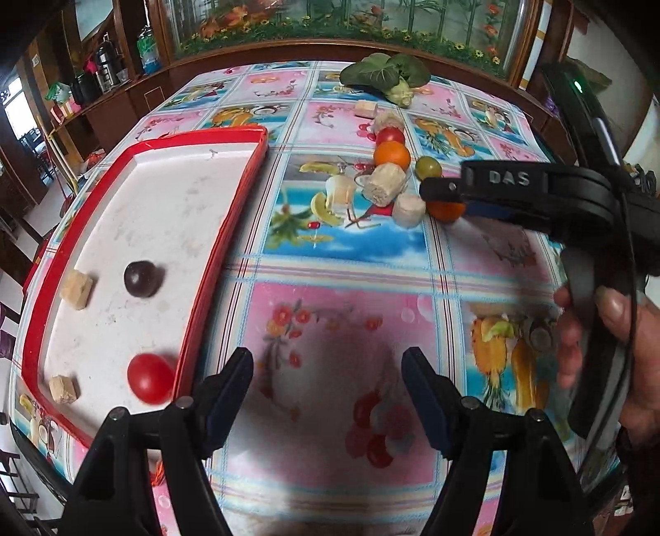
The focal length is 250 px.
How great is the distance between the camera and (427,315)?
6.17 inches

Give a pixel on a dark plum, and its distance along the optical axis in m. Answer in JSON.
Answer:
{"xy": [141, 278], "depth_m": 0.139}

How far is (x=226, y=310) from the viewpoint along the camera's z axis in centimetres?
15.4

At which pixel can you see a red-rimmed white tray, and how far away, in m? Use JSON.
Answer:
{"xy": [243, 177], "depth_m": 0.168}

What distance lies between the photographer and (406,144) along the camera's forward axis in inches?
9.73

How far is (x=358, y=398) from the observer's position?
0.433 feet

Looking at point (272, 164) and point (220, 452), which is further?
point (272, 164)

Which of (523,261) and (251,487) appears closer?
(251,487)

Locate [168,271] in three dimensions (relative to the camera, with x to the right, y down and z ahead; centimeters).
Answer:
(-11.8, -0.9, 16.2)

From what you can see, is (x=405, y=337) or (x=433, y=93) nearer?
(x=405, y=337)

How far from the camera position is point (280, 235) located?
0.182 meters

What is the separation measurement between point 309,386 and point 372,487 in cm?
7.2

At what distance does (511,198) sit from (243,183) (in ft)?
0.549

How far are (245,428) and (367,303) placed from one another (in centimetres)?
10.7

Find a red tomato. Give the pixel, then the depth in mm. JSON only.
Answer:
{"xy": [149, 377], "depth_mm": 105}

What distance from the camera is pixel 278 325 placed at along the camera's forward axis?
0.151 m

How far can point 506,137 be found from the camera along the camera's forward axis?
30.7 cm

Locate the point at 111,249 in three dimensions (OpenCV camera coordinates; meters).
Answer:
(-0.199, -0.033, 0.172)

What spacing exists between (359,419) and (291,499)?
0.063 m

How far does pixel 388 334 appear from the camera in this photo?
0.150m
